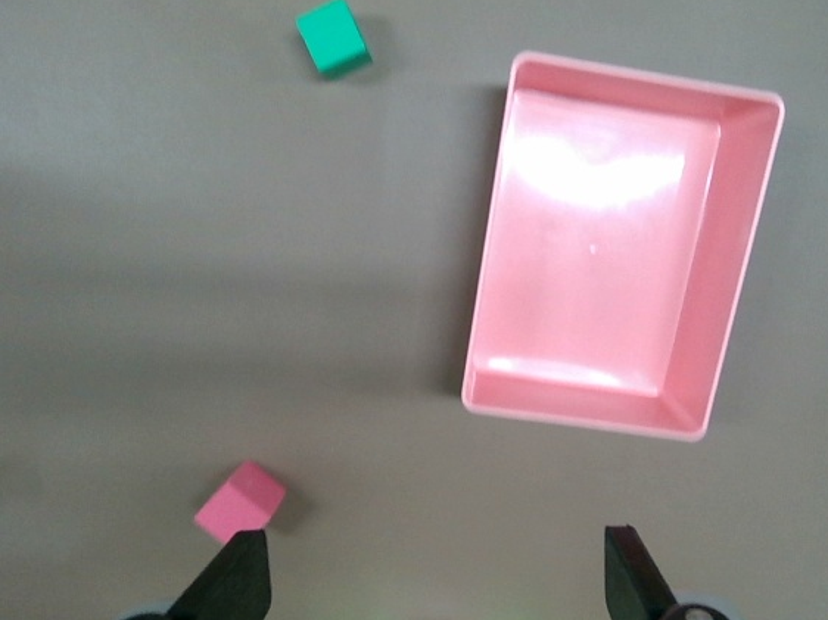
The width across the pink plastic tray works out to 0.25 metres.
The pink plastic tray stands 0.08 metres high.
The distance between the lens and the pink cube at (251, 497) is 0.62 metres.
